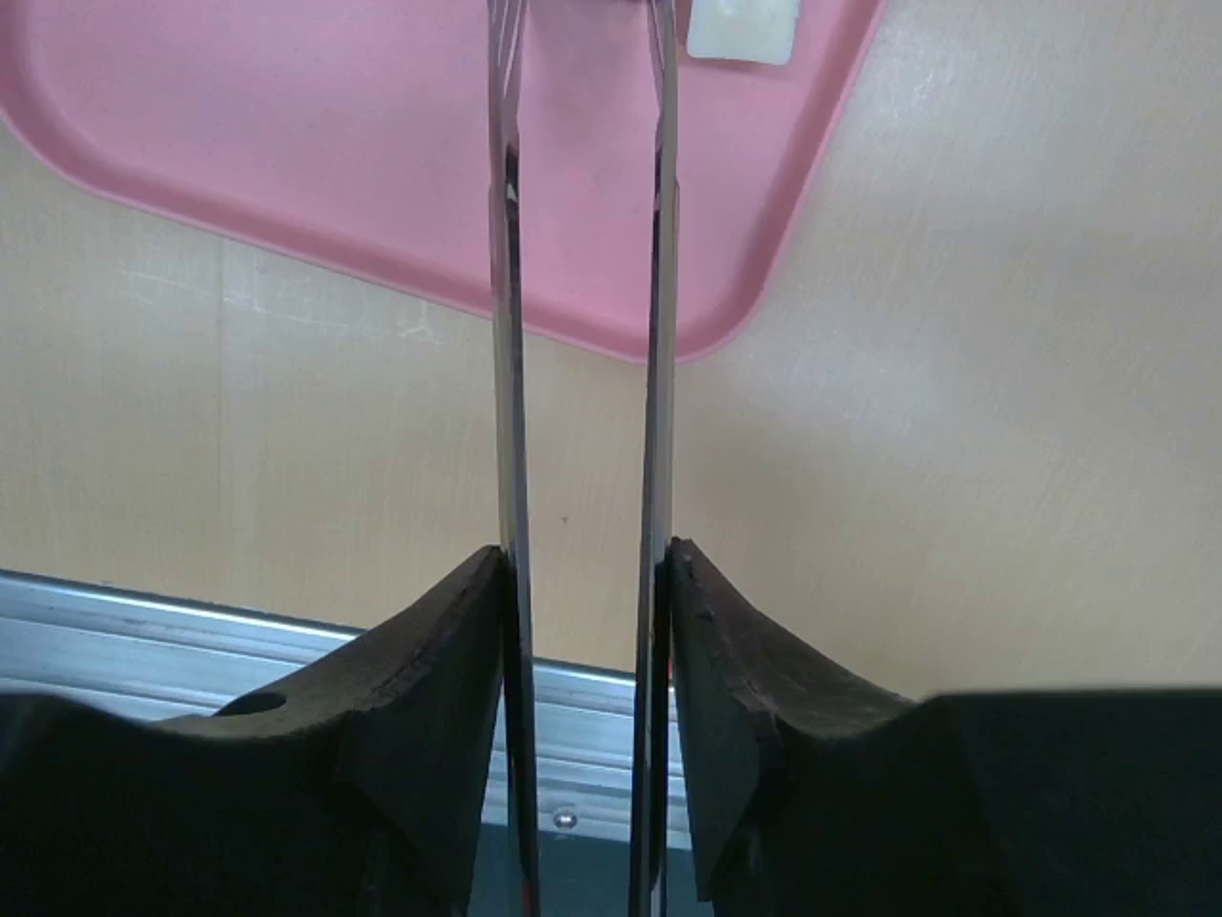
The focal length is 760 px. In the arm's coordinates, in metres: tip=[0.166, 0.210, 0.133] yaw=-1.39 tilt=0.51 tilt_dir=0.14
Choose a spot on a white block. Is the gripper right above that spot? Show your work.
White block: at (732, 29)
Where the gripper would land: (591, 407)
Offset right in the picture ≈ 0.038 m
Offset up in the picture ≈ 0.106 m
Picture right, in the arm's axes = (cos(yaw), sin(yaw)) = (cos(-1.39), sin(-1.39)) = (0.180, -0.984)
Picture up, in the arm's axes = (-sin(yaw), cos(yaw)) = (0.984, 0.180)
Move = offset right × picture right + offset up × picture up = 0.038 × (0.180, -0.984) + 0.106 × (0.984, 0.180) = (0.111, -0.018) m
Target = tip + move = (0.166, 0.210) + (0.111, -0.018) = (0.277, 0.192) m
Length of the move = √(0.111² + (-0.018)²) = 0.112 m
Lined up (within 0.02 m)? 0.112 ≥ 0.02, so no
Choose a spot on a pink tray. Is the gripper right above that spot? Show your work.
Pink tray: at (308, 128)
Where the gripper would land: (591, 407)
Offset right in the picture ≈ -0.077 m
Offset up in the picture ≈ 0.085 m
Picture right, in the arm's axes = (cos(yaw), sin(yaw)) = (cos(-1.39), sin(-1.39)) = (0.180, -0.984)
Picture up, in the arm's axes = (-sin(yaw), cos(yaw)) = (0.984, 0.180)
Move = offset right × picture right + offset up × picture up = -0.077 × (0.180, -0.984) + 0.085 × (0.984, 0.180) = (0.070, 0.091) m
Target = tip + move = (0.166, 0.210) + (0.070, 0.091) = (0.236, 0.301) m
Length of the move = √(0.070² + 0.091²) = 0.115 m
Lined up (within 0.02 m)? 0.115 ≥ 0.02, so no
